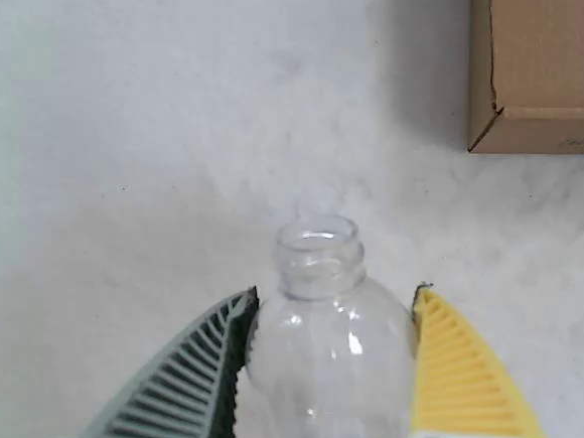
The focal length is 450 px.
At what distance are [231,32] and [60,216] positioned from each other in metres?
0.128

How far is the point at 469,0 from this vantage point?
217 mm

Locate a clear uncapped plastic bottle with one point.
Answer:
(326,346)

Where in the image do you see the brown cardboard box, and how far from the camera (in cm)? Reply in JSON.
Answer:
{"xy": [548, 64], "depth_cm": 16.2}

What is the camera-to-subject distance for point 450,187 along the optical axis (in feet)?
0.682

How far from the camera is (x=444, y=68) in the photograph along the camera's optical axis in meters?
0.215

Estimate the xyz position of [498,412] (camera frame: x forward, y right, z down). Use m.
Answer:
(0.083, 0.038, 0.036)

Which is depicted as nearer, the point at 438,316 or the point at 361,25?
the point at 438,316

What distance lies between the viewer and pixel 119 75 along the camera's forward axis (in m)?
0.241

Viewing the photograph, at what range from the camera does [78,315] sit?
22.8 centimetres

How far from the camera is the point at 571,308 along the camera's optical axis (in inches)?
7.60

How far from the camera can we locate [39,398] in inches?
8.90

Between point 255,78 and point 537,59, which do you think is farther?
point 255,78

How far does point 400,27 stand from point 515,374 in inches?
6.59

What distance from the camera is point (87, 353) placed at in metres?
0.225

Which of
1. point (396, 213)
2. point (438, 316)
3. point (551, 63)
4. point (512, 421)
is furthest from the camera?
point (396, 213)

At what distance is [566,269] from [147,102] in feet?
0.702

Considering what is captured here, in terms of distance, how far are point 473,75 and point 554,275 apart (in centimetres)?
9.5

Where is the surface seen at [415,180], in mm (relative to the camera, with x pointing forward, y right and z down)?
(211, 58, -18)
